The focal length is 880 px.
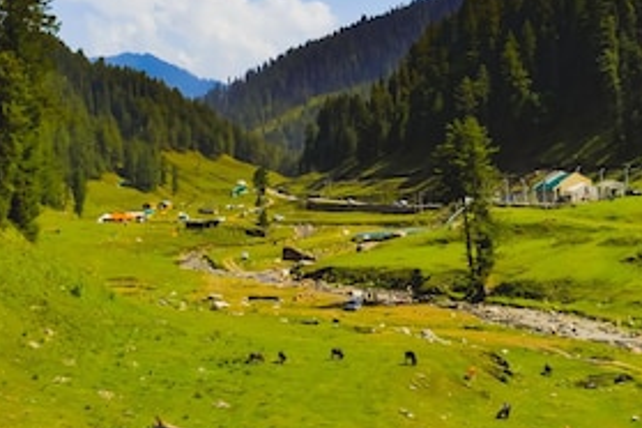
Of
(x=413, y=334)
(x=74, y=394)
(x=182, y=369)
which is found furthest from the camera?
(x=413, y=334)

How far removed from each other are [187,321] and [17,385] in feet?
78.3

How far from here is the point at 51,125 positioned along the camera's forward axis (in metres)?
82.5

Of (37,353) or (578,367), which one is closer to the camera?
(37,353)

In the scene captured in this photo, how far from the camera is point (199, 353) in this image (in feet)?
164

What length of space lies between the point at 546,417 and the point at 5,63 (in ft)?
144

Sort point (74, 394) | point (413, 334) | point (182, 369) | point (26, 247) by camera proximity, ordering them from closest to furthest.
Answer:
1. point (74, 394)
2. point (182, 369)
3. point (26, 247)
4. point (413, 334)

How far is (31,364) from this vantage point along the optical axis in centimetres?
3943

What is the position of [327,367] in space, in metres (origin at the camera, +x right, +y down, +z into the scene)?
(0.55, 8.37, 50.19)

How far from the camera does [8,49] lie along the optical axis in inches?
2748

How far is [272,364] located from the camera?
4953 cm

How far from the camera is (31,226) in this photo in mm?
73158

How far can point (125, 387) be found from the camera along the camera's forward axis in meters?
40.4

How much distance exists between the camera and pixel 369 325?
75.8 m

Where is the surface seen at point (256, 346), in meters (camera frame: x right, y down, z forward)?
(-3.60, 7.67, 53.89)

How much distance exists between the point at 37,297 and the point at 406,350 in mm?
21324

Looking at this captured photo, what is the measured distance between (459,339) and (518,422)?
24.5 m

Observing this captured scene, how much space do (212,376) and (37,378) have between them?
9208 mm

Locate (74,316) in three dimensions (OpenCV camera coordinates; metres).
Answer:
(-12.47, 5.13, 48.27)

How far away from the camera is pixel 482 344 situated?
6952 cm

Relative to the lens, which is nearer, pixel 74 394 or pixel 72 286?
pixel 74 394

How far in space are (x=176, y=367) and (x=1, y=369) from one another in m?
10.2
